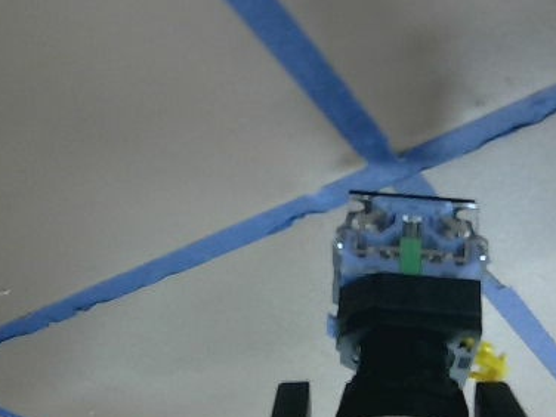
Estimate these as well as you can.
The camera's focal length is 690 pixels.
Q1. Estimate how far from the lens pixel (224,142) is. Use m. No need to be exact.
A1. 0.19 meters, roughly.

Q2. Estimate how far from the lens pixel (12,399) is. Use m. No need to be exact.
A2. 0.32 meters, roughly.

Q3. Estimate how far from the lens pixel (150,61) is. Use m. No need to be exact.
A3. 0.17 meters, roughly.

